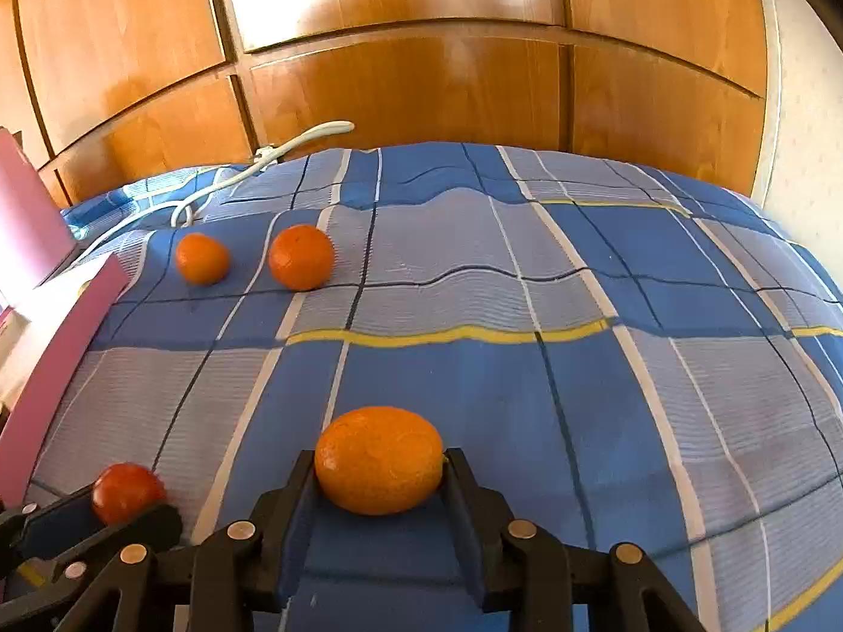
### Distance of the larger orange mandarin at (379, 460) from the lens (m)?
0.100 m.

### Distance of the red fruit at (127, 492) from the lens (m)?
0.103 m.

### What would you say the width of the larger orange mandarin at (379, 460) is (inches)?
1.5 in.

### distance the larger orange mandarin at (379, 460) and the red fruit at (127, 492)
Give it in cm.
9.2 cm.

